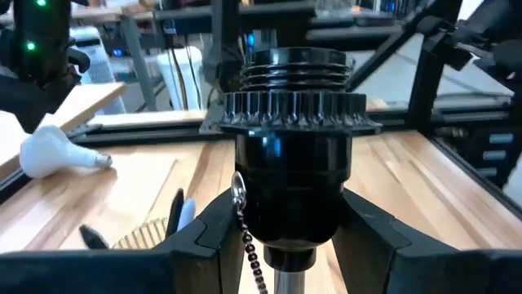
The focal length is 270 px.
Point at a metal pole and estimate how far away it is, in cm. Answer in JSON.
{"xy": [289, 281], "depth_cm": 9.7}
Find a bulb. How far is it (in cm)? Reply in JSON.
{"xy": [50, 153], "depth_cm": 44.1}
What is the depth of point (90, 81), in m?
1.385
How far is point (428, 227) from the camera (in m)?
0.320
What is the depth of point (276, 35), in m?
0.771
